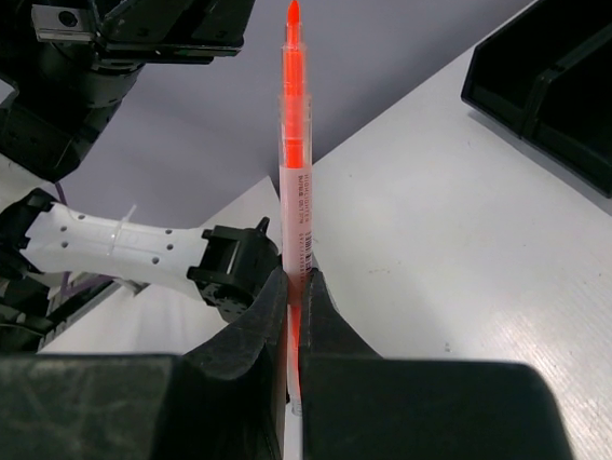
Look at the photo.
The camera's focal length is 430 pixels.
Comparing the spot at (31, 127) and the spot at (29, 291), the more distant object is the spot at (29, 291).
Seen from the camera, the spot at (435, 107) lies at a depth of 60.4 centimetres.
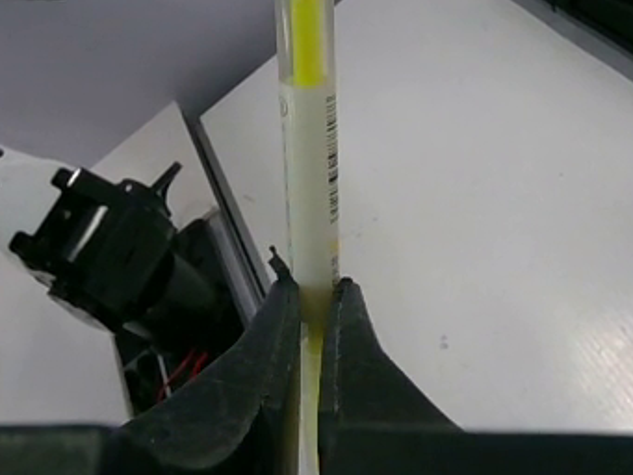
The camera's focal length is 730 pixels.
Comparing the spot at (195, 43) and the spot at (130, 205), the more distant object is the spot at (195, 43).
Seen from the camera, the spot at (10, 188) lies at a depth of 43.8 centimetres.
